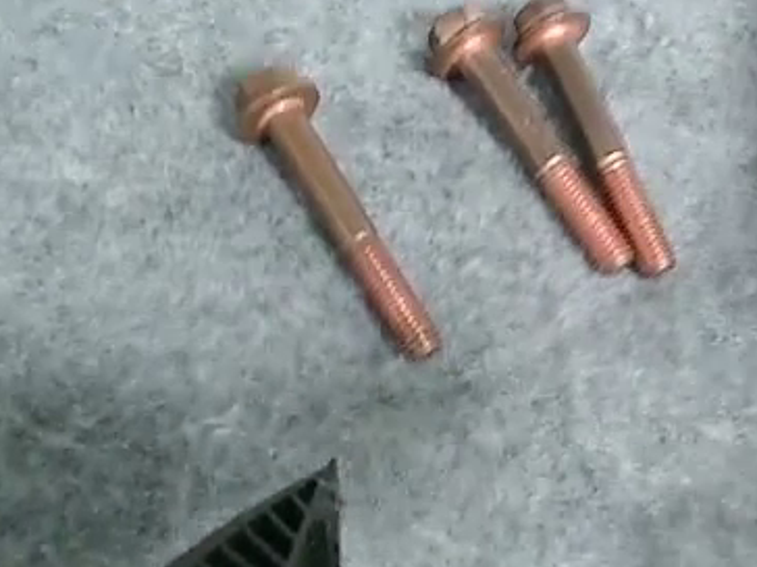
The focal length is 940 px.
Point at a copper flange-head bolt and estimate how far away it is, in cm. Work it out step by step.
Pixel: (275, 100)
Opposite edges: (258, 70), (393, 340)
Size in the image = sqrt((393 - 258)**2 + (340 - 70)**2) = 302 px
Real size ~ 7.2 cm
Distance from the camera = focal length * real size / size in the image = 940 * 7.2 / 302 = 22.4 cm
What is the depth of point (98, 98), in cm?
23.2
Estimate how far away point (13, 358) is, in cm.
20.4
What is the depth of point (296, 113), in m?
0.224
